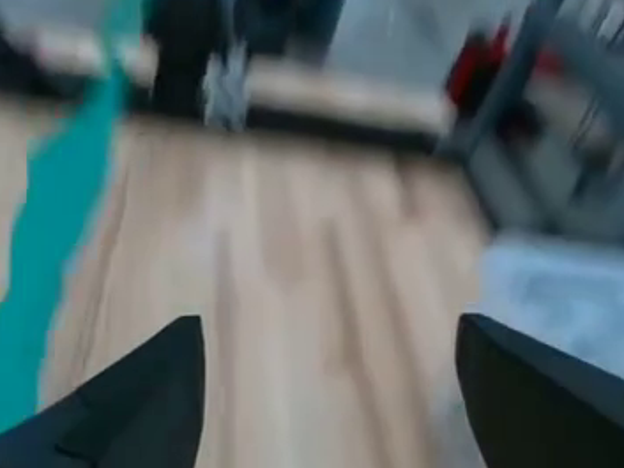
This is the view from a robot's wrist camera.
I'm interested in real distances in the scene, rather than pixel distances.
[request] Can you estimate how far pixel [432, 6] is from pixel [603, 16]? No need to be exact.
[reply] Approximately 2.29 meters.
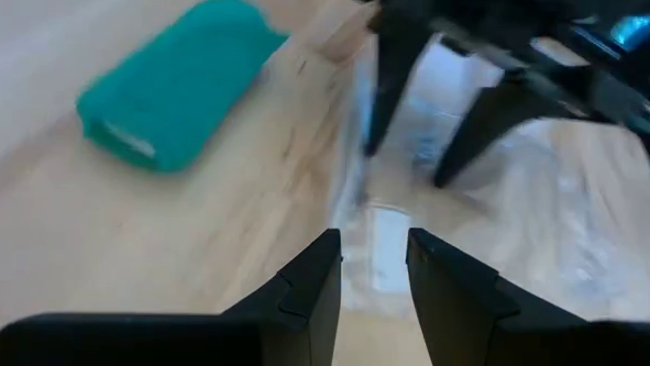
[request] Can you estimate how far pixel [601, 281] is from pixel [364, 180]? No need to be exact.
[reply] Approximately 0.18 meters.
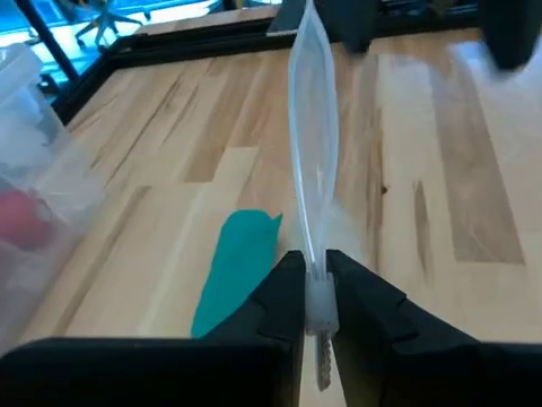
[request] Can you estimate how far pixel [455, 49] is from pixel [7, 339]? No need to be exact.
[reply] Approximately 0.57 meters.
